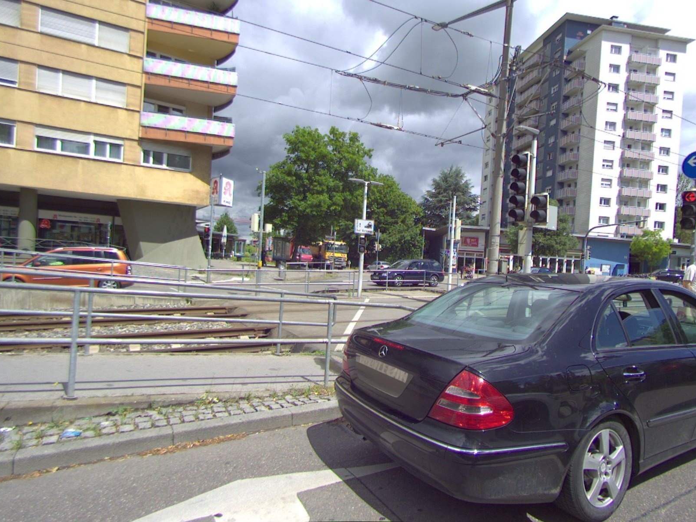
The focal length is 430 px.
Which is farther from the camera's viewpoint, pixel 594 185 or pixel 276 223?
pixel 594 185

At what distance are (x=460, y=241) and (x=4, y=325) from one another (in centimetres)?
5607

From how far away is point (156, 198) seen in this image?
2457cm

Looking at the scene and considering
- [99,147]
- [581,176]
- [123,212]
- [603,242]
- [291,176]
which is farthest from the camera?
[581,176]

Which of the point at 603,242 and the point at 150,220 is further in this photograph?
the point at 603,242

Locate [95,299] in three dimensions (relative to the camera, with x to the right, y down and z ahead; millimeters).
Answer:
(-6911, 1004, 11935)

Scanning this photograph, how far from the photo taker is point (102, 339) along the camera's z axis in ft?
25.1

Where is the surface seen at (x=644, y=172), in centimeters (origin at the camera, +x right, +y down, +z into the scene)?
(4531, -1293, 6411)

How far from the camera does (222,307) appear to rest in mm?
12184

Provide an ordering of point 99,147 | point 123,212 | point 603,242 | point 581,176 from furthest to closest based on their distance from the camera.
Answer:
point 581,176, point 603,242, point 123,212, point 99,147

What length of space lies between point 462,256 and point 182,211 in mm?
43078

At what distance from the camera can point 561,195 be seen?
7012cm

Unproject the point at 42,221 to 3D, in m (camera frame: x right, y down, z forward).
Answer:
(-17.40, -2.15, 25.00)

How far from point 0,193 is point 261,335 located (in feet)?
77.0

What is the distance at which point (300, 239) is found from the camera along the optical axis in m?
32.2

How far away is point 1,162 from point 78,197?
496 centimetres

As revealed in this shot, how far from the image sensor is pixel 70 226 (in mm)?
25990

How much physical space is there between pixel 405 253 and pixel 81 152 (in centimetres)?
4422

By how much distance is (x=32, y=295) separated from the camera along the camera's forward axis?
11.3 meters

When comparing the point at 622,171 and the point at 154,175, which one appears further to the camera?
the point at 622,171

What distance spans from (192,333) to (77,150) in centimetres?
1898

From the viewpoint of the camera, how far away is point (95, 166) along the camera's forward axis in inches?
890

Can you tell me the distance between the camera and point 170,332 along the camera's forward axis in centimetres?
823
